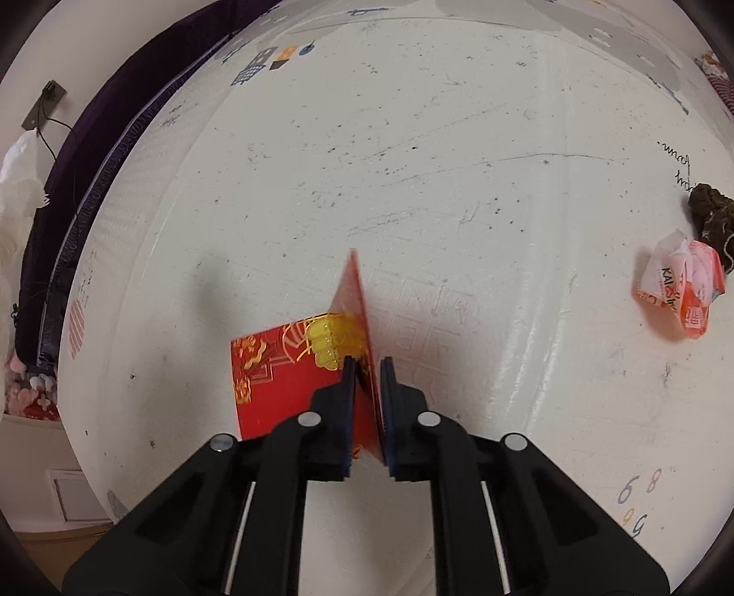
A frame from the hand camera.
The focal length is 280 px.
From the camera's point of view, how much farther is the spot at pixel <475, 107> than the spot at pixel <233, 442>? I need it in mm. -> By about 133 mm.
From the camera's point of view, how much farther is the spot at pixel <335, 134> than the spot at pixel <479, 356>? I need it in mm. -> By about 69 mm.
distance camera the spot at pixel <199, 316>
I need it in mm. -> 220 mm, roughly.
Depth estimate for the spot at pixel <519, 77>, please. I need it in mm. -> That's 190 mm.
